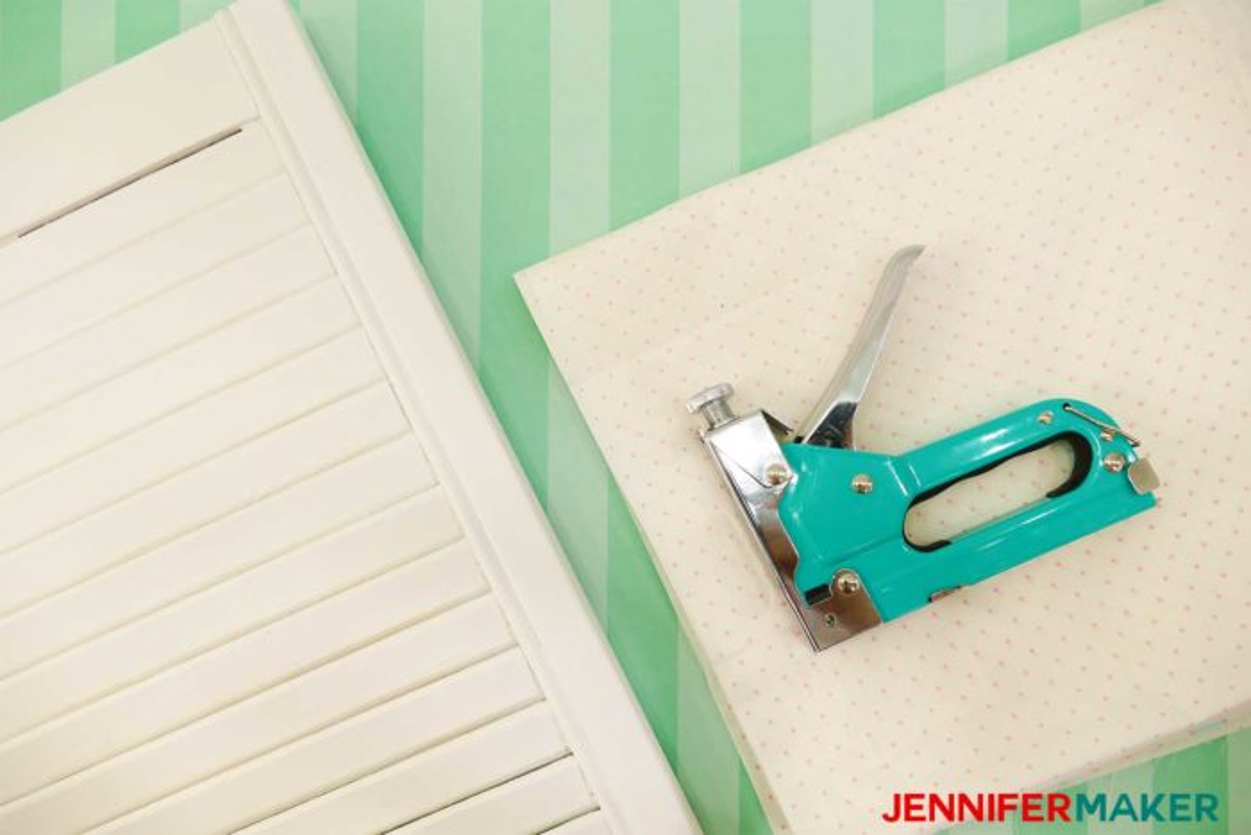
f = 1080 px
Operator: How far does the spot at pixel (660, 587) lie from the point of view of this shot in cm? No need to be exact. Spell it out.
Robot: Forty-five centimetres.
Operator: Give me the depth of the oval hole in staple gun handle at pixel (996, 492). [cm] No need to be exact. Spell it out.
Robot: Forty-two centimetres.
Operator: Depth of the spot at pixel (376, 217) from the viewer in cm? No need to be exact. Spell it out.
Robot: Forty-three centimetres.
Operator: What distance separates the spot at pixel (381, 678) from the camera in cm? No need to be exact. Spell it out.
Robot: Forty-two centimetres.
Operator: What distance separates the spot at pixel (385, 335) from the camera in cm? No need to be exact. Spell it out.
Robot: Forty-three centimetres.
